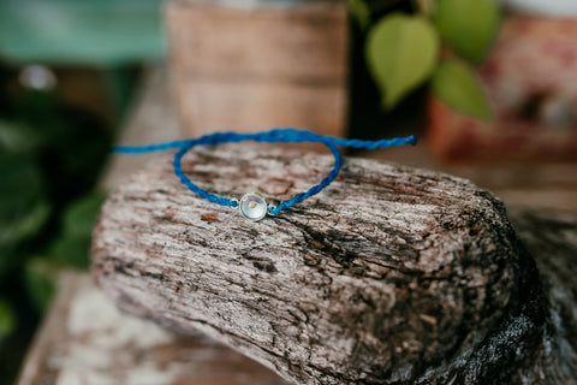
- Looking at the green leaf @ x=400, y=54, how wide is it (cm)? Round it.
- 5 cm
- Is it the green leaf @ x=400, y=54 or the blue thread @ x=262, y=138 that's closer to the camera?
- the blue thread
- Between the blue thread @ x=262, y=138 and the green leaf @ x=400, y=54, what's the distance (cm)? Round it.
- 10 cm
